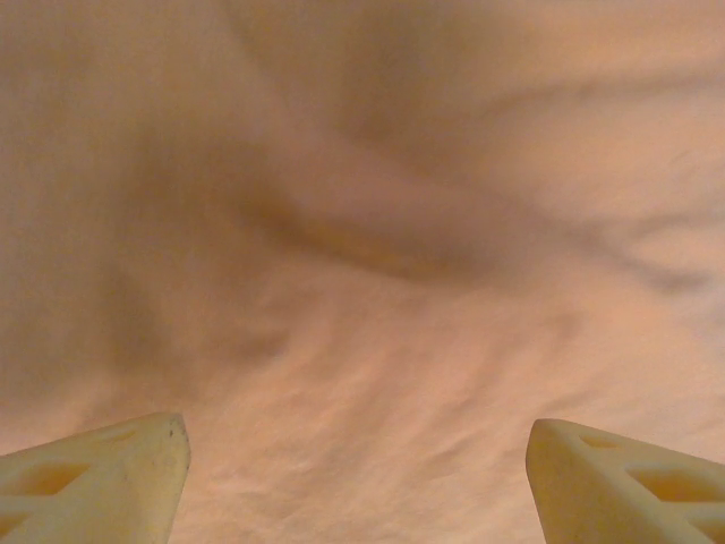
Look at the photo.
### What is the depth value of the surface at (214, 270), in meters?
0.110

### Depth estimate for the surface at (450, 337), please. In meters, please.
0.131

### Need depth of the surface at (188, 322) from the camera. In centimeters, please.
11.0

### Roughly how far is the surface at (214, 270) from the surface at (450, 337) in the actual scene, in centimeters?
6.9

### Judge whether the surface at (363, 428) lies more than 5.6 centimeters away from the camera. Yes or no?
yes

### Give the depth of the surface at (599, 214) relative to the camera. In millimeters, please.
139

